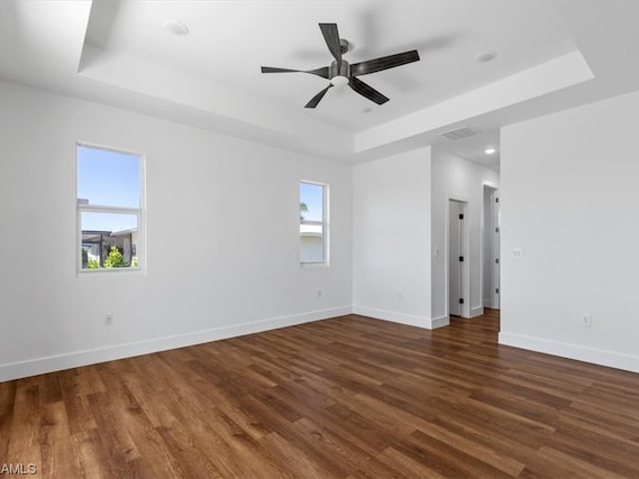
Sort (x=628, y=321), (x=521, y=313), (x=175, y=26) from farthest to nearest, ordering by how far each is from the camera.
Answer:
(x=521, y=313), (x=628, y=321), (x=175, y=26)

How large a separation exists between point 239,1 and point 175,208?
2489 mm

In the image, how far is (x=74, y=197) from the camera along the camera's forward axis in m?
3.60

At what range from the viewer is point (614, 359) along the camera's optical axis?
3544 millimetres

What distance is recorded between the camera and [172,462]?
6.57 ft

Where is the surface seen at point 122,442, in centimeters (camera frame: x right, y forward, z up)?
(-126, 221, -131)

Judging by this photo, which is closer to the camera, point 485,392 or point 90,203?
point 485,392

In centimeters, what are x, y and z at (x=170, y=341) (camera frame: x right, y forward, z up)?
(-182, 419, -125)

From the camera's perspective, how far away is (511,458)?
6.66 ft

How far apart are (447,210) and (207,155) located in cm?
382

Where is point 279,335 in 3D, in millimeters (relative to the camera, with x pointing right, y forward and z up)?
(-566, 4819, -1358)

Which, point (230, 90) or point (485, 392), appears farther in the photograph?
point (230, 90)

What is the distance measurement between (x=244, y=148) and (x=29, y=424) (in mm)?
3739

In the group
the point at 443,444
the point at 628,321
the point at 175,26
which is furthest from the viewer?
the point at 628,321

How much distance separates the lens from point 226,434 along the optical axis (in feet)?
7.55

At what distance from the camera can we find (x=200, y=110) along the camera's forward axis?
3.87 m

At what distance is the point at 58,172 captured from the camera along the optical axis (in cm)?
350

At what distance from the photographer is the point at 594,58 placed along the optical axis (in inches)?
112

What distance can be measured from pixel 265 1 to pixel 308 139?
7.98 ft

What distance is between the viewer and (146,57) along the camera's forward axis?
3.38 meters

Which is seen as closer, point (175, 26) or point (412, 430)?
point (412, 430)

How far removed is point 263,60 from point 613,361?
473 centimetres

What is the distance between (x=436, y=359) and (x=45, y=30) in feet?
14.9
